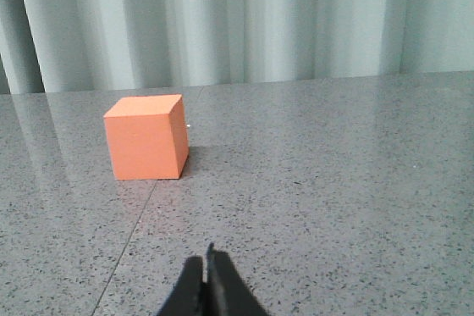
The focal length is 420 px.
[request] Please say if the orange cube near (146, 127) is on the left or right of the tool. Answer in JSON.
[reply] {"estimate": "left"}
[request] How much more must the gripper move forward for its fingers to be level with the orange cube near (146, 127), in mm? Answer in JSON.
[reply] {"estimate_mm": 251}
